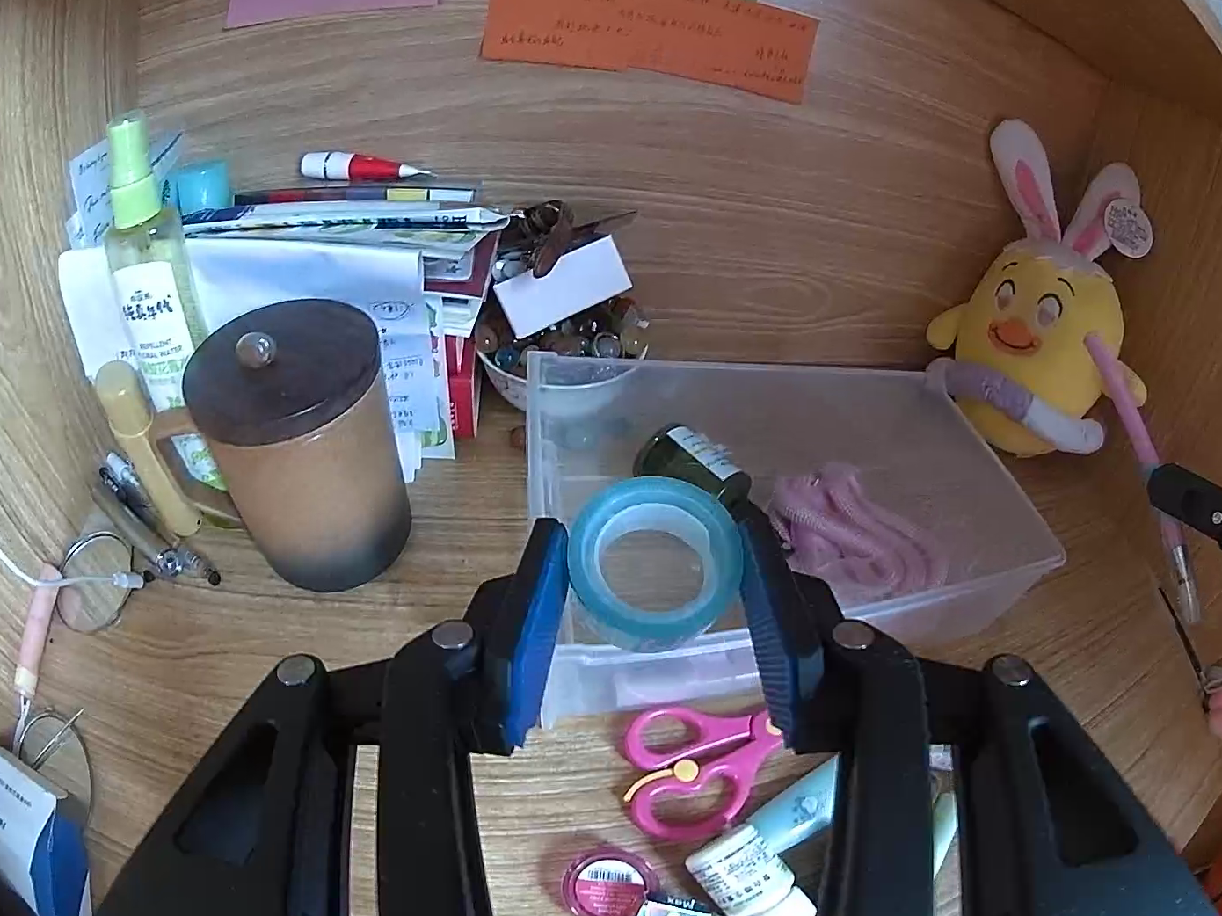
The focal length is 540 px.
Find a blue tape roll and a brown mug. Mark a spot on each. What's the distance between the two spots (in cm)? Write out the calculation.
Blue tape roll: pixel (677, 509), depth ≈ 12.4 cm
Brown mug: pixel (286, 386), depth ≈ 16.3 cm
Difference in the image plane ≈ 14.2 cm
Depth difference = 16.3 - 12.4 = 3.9 cm
Distance = √(difference in the image plane² + depth difference²) = √(14.2² + 3.9²) = 14.7 cm
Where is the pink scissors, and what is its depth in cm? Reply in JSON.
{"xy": [677, 774], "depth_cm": 17.6}
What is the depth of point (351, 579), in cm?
21.5
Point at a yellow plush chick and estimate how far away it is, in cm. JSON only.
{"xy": [1043, 294], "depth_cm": 33.1}
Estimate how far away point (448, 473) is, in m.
0.295
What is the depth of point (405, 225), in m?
0.224
